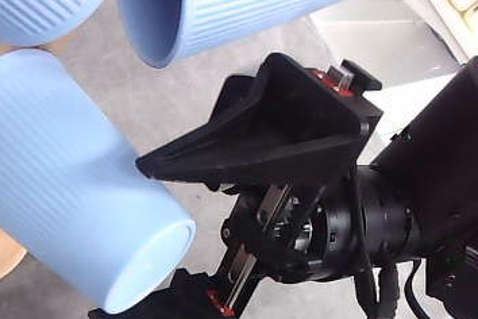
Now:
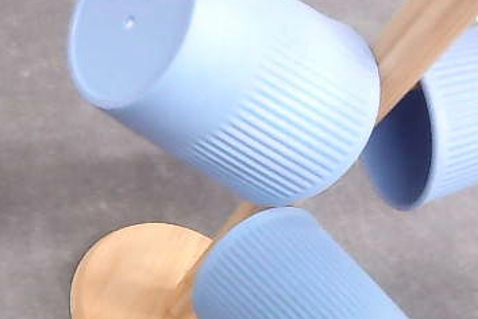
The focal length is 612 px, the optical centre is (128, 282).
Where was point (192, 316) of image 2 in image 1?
out of view
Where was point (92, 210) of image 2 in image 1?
out of view
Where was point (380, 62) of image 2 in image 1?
out of view
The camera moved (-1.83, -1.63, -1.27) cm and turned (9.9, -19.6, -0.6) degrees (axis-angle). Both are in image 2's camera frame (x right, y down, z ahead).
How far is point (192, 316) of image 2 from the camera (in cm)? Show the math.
Match in image 1: out of view, so can't triangulate
Estimated depth ≈ 43.3 cm
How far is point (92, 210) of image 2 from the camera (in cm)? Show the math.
Match in image 1: out of view, so can't triangulate
Estimated depth ≈ 47.3 cm
